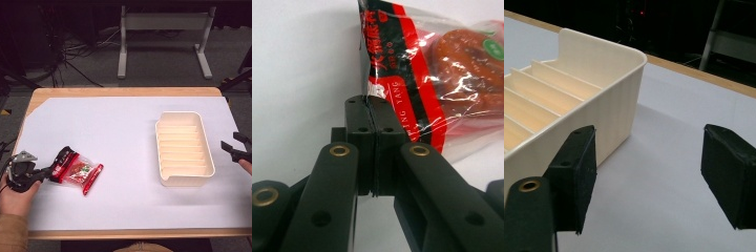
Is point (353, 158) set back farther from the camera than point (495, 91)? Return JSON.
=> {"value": false}
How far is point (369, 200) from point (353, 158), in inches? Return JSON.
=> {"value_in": 2.0}
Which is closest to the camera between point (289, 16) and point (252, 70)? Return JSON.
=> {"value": "point (252, 70)"}
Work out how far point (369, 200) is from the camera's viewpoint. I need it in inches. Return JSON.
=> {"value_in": 4.6}
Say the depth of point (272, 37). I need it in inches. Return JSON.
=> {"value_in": 5.4}
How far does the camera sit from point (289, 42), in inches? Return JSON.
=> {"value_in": 5.5}
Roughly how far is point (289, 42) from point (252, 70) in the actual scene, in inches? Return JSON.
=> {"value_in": 1.2}
